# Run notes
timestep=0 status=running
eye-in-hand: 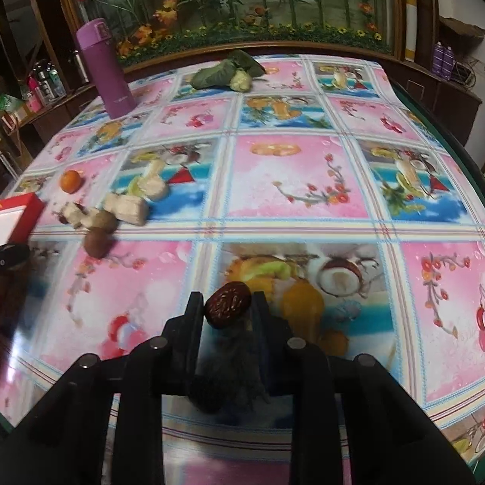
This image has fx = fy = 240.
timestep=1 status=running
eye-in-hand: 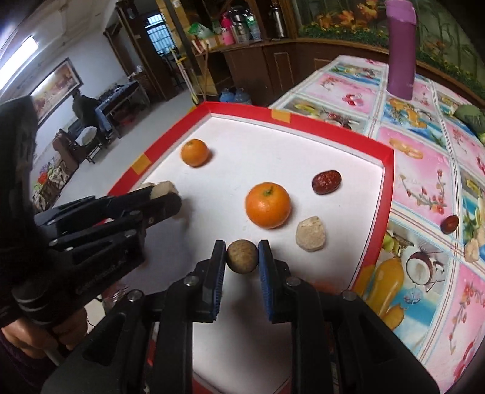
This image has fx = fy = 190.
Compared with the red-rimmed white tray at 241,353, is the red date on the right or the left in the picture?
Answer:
Right.
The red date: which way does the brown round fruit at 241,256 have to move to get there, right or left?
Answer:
Right.
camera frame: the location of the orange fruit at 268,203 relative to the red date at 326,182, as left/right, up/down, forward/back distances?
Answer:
Left 2.1 in, down 0.7 in, back 0.7 in.
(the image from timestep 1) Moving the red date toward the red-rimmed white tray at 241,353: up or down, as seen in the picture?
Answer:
Down.
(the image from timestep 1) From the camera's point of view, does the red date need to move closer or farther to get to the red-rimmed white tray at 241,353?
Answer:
Closer.
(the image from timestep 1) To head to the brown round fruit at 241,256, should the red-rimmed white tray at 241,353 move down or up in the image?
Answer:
Up.
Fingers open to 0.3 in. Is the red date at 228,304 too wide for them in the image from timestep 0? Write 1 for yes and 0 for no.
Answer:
1
